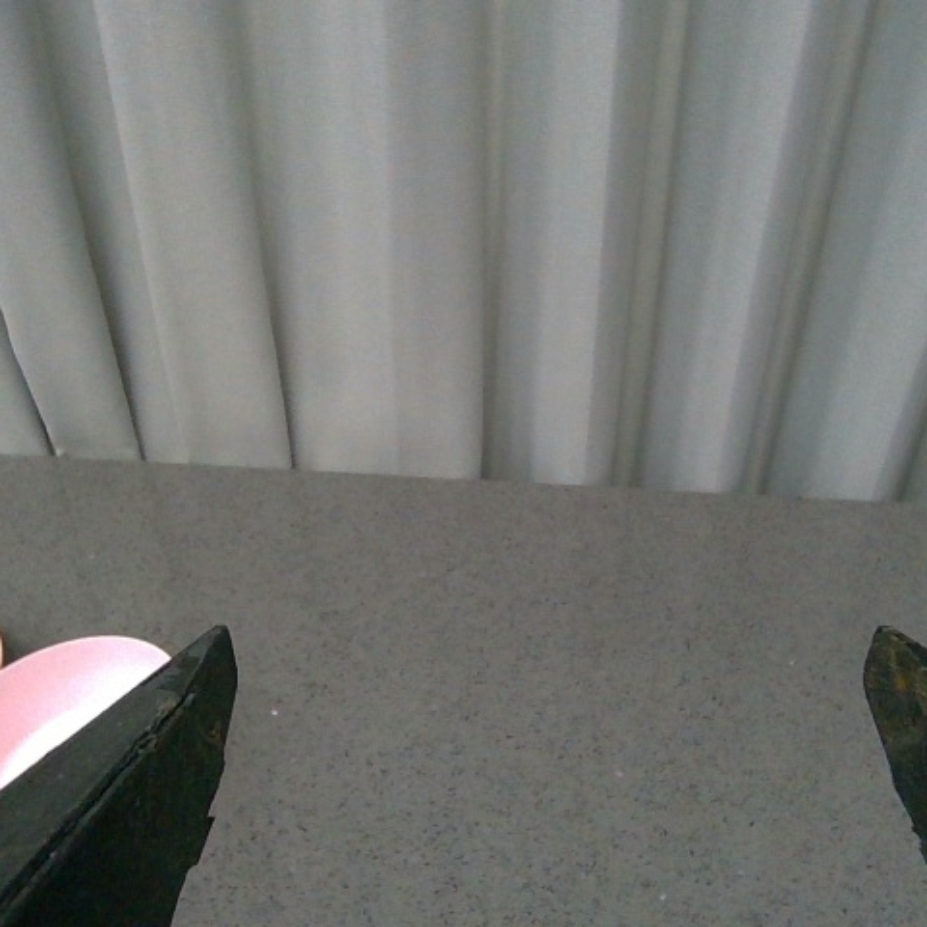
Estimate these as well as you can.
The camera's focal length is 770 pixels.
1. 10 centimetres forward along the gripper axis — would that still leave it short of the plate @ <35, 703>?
Yes.
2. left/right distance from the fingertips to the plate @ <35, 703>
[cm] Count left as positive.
26
